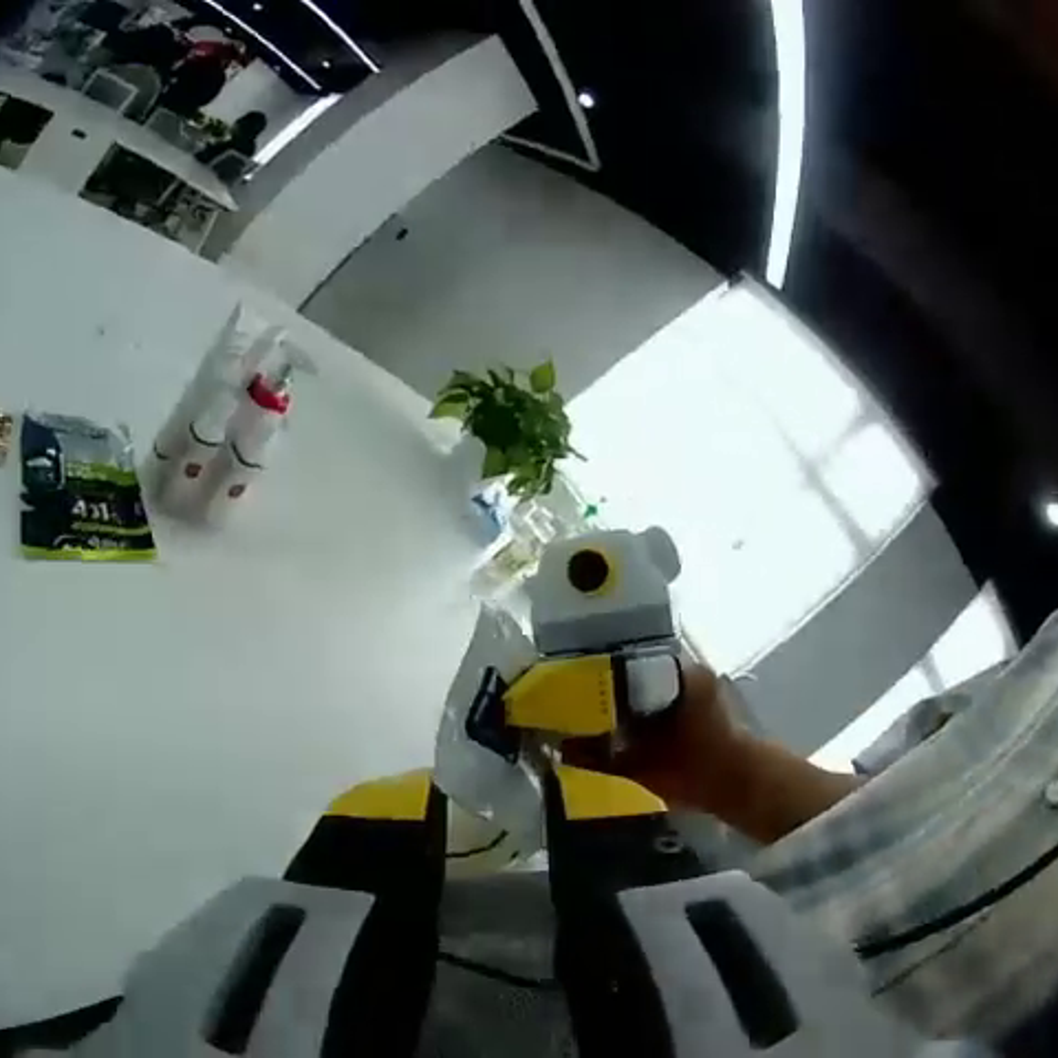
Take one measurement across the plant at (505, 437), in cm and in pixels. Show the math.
Real size ≈ 34.1 cm
Edge pixels: (487, 373), (523, 496)
Size in pixels = √((523 − 487)² + (496 − 373)²) = 128 px
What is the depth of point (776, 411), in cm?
211.8
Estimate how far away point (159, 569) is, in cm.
28.9
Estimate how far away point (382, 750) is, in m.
0.37
